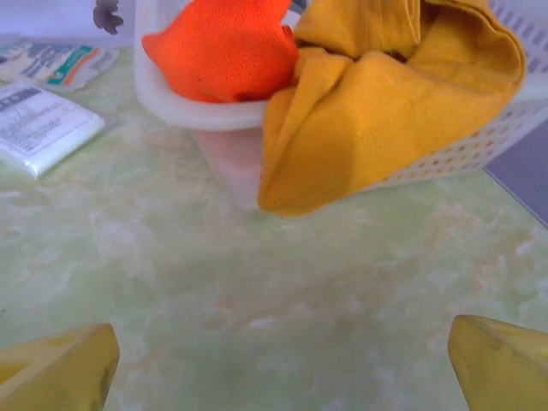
In the photo, the basket at (463, 158) is found to the right of the gripper.
The basket at (463, 158) lies ahead of the gripper tips, along the gripper axis, by 16 cm.
